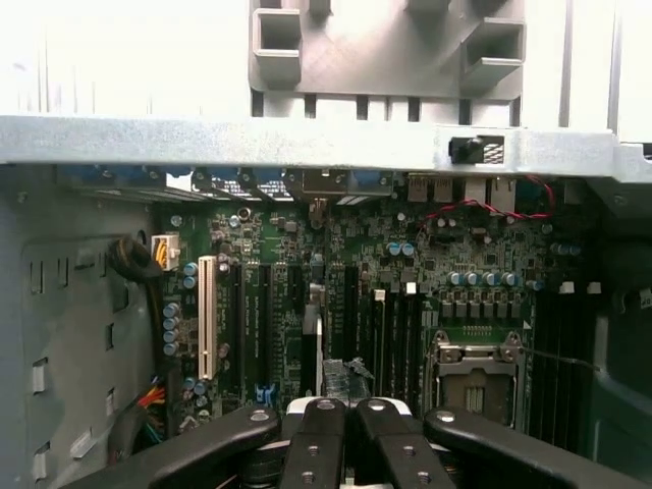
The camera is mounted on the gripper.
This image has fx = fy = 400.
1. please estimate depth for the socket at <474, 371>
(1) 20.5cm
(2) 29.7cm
2
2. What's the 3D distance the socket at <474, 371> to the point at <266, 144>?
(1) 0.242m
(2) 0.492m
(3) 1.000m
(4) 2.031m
1
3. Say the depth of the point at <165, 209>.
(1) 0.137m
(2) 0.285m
2
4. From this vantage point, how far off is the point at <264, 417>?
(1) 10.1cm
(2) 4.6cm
1
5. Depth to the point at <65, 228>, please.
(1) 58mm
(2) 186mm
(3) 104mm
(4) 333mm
2
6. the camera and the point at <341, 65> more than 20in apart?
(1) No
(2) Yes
1
